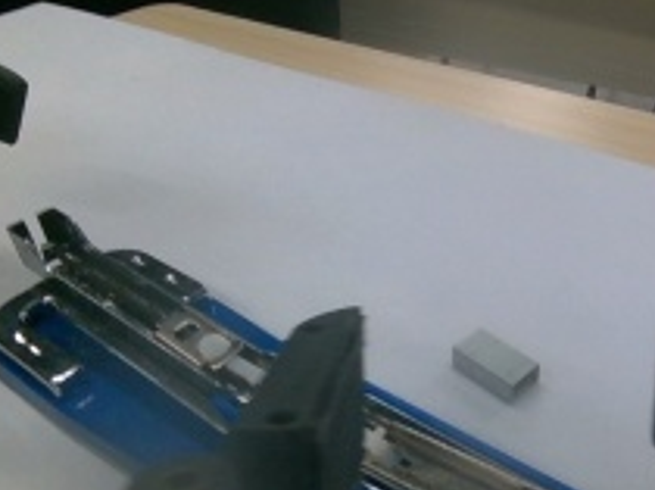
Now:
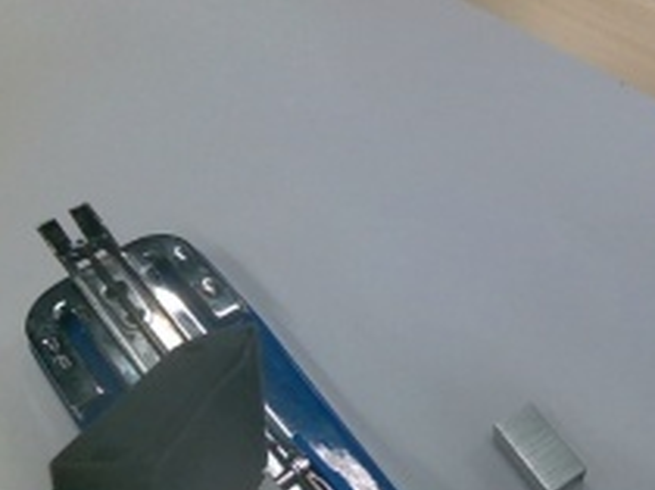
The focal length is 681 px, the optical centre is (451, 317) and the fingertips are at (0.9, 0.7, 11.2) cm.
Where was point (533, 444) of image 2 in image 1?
[489, 355]
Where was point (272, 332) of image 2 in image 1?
[233, 309]
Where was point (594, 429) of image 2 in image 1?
[536, 344]
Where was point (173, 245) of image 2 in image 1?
[130, 255]
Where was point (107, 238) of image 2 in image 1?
[77, 242]
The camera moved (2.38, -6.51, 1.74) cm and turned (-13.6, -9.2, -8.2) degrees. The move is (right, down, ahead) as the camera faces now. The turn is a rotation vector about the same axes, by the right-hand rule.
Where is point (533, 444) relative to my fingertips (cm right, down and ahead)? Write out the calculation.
Same point in image 1: (489, 355)
Lens distortion: small
With the camera's turn undone = (489, 355) rotated by (13.6, 9.2, 8.2) degrees = (608, 205)
Parallax in y = 205 − 444 = -239 px
Pixels from centre = 205 − 317 = -112 px
Depth = (focal length × move down − pixels from centre × move ahead) ÷ parallax = (681 × (-6.51) − (-112) × 1.74) ÷ (-239) = (-4433.31 − (-194.88)) ÷ (-239) = -4238.43 ÷ (-239) = 17.7 cm
Right of the camera = (x − centre x) × depth ÷ focal length = (533 − 451) × 17.7 ÷ 681 = 2.1 cm
Down from the camera = (y − centre y) × depth ÷ focal length = (444 − 317) × 17.7 ÷ 681 = 3.3 cm
From the fingertips = (right, down, depth) − fingertips = (2.1, 3.3, 17.7) − (0.9, 0.7, 11.2) = (1.2, 2.6, 6.5) cm
Would the fingertips close on that exact spot? no
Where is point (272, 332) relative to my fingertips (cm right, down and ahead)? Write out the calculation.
Same point in image 1: (233, 309)
Lens distortion: small
With the camera's turn undone = (233, 309) rotated by (13.6, 9.2, 8.2) degrees = (358, 124)
Parallax in y = 124 − 332 = -208 px
Pixels from centre = 124 − 317 = -193 px
Depth = (focal length × move down − pixels from centre × move ahead) ÷ parallax = (681 × (-6.51) − (-193) × 1.74) ÷ (-208) = (-4433.31 − (-335.82)) ÷ (-208) = -4097.49 ÷ (-208) = 19.7 cm
Right of the camera = (x − centre x) × depth ÷ focal length = (272 − 451) × 19.7 ÷ 681 = -5.2 cm
Down from the camera = (y − centre y) × depth ÷ focal length = (332 − 317) × 19.7 ÷ 681 = 0.4 cm
From the fingertips = (right, down, depth) − fingertips = (-5.2, 0.4, 19.7) − (0.9, 0.7, 11.2) = (-6.1, -0.3, 8.5) cm
Would the fingertips close on that exact spot? no
